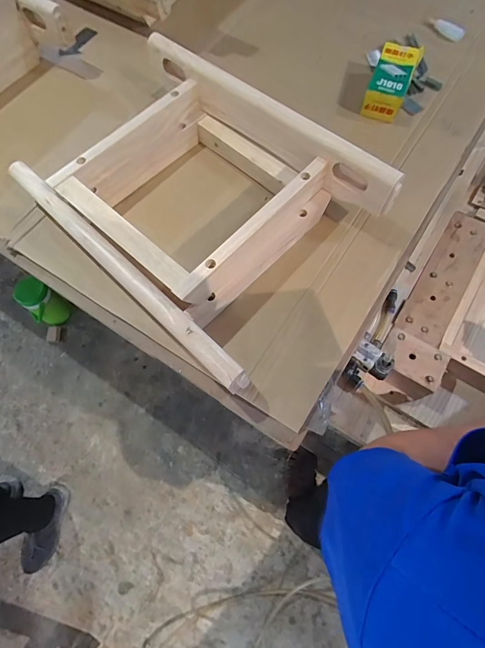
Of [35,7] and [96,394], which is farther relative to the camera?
[96,394]

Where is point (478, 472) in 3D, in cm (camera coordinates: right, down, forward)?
(15.9, 10.0, 24.7)

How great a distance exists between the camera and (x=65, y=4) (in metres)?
0.81

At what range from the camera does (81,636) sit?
1.21m

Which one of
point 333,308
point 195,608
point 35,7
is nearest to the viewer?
point 333,308

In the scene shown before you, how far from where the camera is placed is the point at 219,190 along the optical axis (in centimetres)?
64.4

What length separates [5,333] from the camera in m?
1.58

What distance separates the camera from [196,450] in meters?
1.41

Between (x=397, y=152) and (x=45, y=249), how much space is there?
2.148ft

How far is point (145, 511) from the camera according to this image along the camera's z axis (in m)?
1.33

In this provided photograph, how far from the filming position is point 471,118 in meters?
0.77

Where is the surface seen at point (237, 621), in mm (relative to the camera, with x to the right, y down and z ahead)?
(-15, 968, 1196)

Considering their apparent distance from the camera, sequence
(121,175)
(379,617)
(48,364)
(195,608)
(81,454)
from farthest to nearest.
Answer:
1. (48,364)
2. (81,454)
3. (195,608)
4. (121,175)
5. (379,617)

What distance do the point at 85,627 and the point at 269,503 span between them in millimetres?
718

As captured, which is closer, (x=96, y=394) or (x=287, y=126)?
(x=287, y=126)

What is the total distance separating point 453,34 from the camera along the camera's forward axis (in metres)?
0.73

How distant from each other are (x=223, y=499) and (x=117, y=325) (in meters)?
1.01

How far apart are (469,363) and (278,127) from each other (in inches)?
18.74

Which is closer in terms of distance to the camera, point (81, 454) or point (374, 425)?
point (374, 425)

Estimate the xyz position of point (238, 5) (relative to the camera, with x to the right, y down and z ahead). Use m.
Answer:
(-0.009, -0.762, 0.878)

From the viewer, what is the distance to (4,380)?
1520 mm

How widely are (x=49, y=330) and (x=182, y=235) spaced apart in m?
1.24

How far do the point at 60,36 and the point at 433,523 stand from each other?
89.4 centimetres
